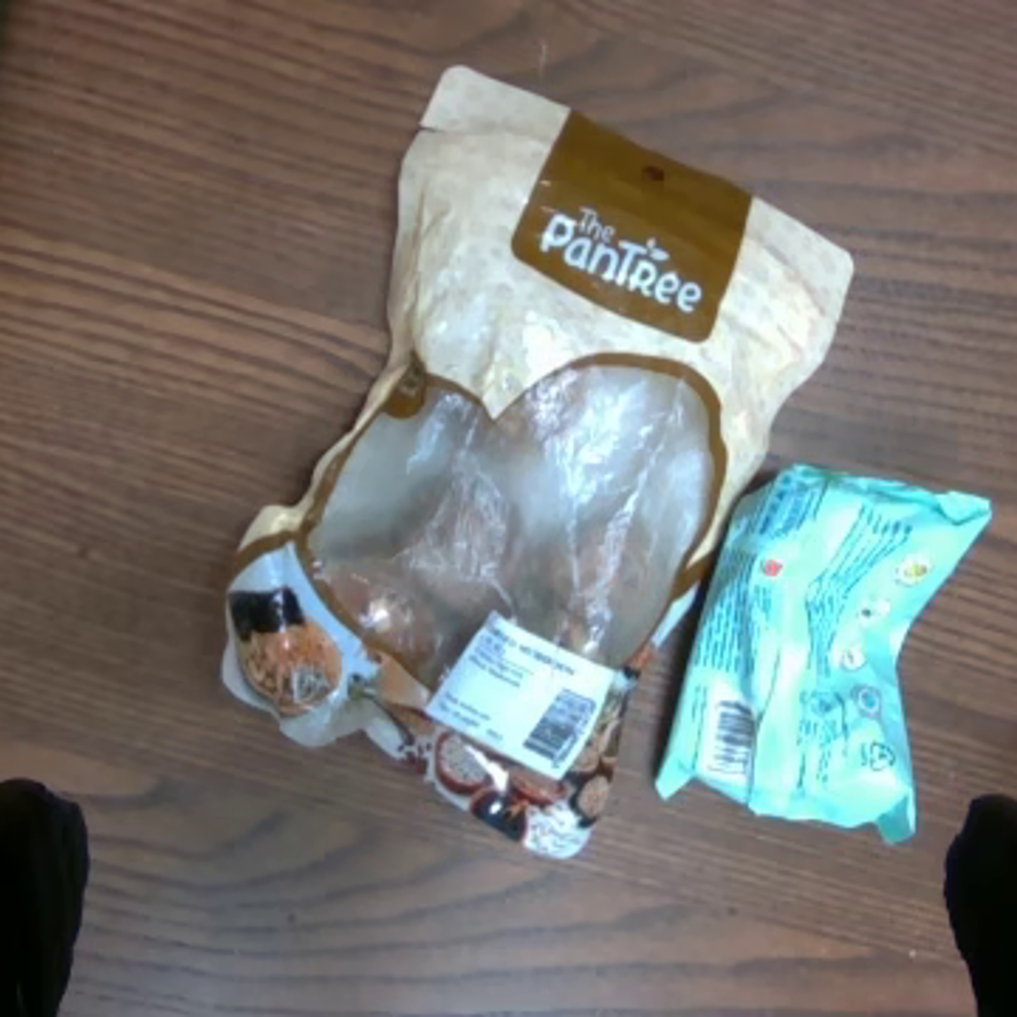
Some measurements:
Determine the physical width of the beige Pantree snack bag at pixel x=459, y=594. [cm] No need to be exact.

Maybe 12 cm.

